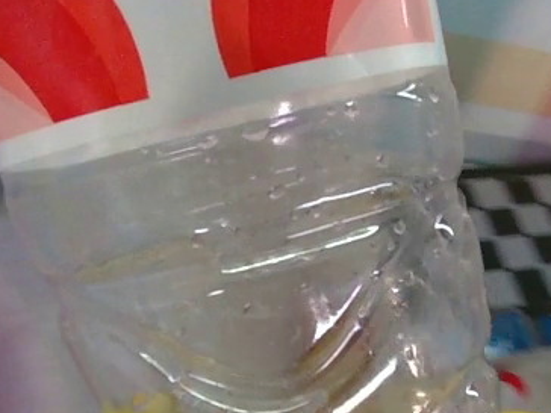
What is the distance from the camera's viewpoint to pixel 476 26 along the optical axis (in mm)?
610

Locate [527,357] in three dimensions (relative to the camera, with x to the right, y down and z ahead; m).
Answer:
(0.249, 0.150, 0.562)

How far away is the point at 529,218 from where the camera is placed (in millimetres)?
636

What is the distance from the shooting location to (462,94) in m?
0.68

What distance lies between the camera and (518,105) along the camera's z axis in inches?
26.71

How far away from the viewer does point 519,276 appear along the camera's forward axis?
0.59m

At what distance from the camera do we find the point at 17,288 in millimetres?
295

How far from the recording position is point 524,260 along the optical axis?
60.0 centimetres

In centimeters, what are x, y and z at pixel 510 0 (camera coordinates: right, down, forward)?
(23.9, -20.9, 58.1)

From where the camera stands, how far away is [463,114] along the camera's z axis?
0.70 meters

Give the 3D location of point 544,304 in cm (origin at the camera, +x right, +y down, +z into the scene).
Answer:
(27.0, 9.9, 56.9)

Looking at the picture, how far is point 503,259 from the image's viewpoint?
1.967 feet
